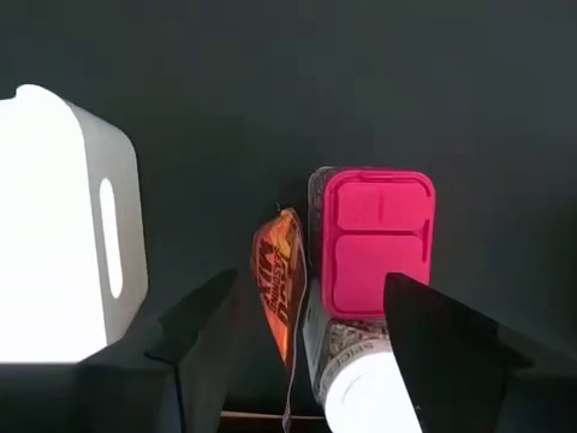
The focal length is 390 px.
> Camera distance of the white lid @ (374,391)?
6.0 inches
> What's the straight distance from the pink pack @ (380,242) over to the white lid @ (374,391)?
2.3 inches
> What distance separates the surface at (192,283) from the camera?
9.9 inches
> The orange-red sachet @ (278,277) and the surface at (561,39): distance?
8.9 inches
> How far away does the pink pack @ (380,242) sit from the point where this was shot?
6.6 inches
